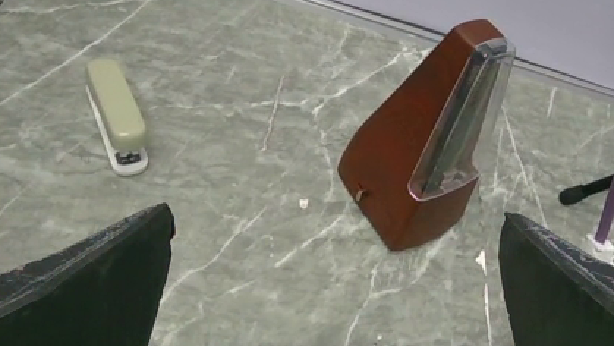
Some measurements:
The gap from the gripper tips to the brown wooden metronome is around 13 in.
